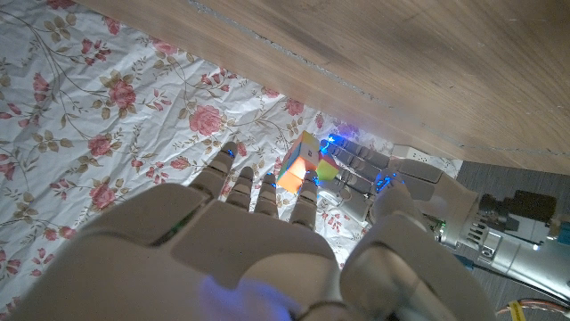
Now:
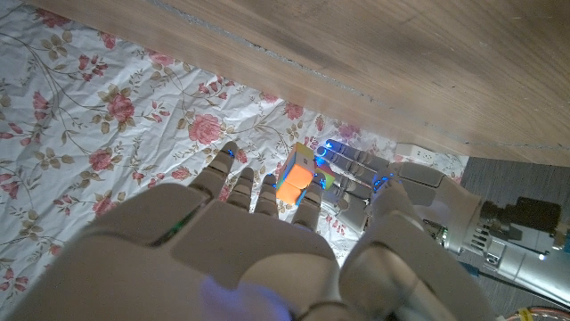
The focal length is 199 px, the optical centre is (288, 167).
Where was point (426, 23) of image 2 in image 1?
[428, 21]
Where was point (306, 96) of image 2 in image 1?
[307, 92]
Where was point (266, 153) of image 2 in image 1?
[266, 148]
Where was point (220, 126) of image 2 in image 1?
[221, 118]
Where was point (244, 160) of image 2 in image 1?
[243, 153]
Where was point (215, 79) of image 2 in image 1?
[218, 71]
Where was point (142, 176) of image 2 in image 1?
[140, 163]
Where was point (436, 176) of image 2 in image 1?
[435, 173]
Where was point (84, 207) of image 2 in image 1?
[81, 192]
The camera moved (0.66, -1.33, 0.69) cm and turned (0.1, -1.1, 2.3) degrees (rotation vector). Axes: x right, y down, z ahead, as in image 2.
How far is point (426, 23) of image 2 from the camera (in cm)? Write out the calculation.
Same point in image 1: (428, 21)
Lens distortion: small, but non-square pixels can throw off triangulation
Depth by eye ~ 18.3 cm
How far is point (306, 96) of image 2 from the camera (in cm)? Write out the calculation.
Same point in image 1: (307, 92)
Lens distortion: small, but non-square pixels can throw off triangulation
Depth by eye ~ 50.6 cm
